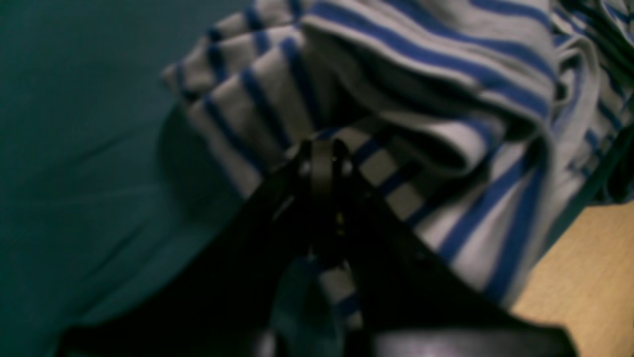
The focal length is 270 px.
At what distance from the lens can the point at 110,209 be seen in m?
0.139

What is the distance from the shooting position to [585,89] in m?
0.152

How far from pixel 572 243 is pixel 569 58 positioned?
109.3 centimetres

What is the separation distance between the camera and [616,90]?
157mm

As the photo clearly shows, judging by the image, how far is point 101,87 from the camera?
0.456 ft

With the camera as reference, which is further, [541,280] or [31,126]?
[541,280]

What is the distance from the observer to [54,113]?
0.136 m

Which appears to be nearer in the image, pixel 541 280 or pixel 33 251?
pixel 33 251

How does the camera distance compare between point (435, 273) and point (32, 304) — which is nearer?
point (435, 273)

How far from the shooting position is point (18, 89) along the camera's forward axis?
0.134 meters

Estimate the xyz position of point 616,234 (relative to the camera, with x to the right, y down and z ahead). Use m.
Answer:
(1.052, 0.189, 0.940)

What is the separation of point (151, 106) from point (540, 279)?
1.187 m

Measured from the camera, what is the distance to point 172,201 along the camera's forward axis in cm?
14.3

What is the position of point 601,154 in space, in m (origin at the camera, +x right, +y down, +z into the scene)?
(0.170, -0.016, 0.161)

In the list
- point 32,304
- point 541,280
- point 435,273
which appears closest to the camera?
point 435,273

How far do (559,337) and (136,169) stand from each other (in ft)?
0.561

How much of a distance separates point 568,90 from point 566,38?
0.097ft

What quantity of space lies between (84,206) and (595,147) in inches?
11.29

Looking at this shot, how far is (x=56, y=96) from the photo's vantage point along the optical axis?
136 mm

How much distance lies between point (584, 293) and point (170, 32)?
1.348 metres

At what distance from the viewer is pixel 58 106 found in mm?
137

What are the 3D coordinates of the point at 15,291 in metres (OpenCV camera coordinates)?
(-0.158, 0.057, 0.134)

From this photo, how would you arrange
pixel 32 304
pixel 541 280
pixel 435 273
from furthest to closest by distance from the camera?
1. pixel 541 280
2. pixel 32 304
3. pixel 435 273
